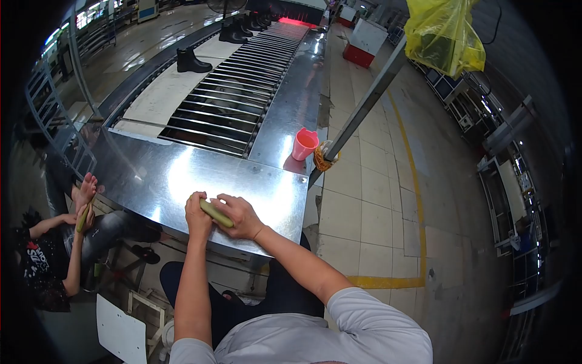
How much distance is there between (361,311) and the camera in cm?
26.3

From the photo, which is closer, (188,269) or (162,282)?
(188,269)

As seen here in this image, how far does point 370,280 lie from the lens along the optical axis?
1.322 metres

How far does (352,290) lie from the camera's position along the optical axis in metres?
0.326

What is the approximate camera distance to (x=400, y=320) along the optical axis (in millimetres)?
198

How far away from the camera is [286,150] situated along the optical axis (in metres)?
0.689

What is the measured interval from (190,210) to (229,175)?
0.191 m

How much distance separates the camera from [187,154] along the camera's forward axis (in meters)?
0.578

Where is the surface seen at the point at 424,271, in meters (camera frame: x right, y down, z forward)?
(1.410, 0.910, 1.480)

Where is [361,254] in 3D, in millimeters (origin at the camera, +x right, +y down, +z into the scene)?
(557, 551, 1388)

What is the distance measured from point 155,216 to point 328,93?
7.914 ft

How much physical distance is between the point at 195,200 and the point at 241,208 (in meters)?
0.129

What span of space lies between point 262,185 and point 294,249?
247 millimetres

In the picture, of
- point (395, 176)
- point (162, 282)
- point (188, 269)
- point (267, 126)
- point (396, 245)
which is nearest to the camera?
point (188, 269)

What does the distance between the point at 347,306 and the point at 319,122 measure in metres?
1.876

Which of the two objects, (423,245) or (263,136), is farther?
(423,245)

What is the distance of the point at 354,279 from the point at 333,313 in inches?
45.70

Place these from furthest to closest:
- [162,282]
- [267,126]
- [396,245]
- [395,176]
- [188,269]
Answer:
[395,176] → [396,245] → [267,126] → [162,282] → [188,269]

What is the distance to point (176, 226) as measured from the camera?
0.459 meters

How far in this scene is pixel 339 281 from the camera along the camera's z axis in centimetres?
37.9

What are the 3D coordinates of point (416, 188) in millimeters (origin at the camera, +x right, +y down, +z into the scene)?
(1479, 14, 1897)

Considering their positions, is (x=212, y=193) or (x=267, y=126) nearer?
(x=212, y=193)

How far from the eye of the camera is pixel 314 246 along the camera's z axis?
1.330m
